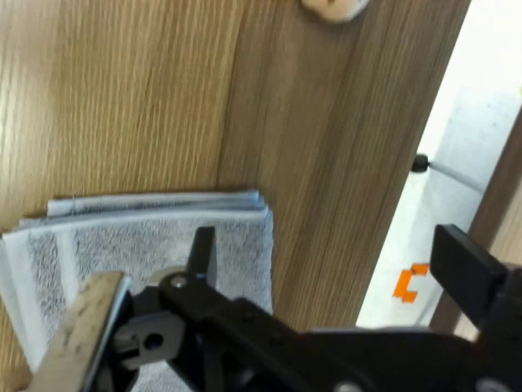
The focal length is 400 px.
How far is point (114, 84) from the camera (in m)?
0.24
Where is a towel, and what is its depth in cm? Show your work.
Position in the image: (129, 239)
Endpoints: (0, 295), (272, 228)
Size in pixels = sqrt((272 - 0)^2 + (295 - 228)^2) = 280 px
True size ≈ 18.7 cm
Depth = focal length * true size / size in pixels = 400 * 18.7 / 280 = 26.7 cm
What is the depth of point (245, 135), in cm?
27.5
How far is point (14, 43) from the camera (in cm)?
22.1
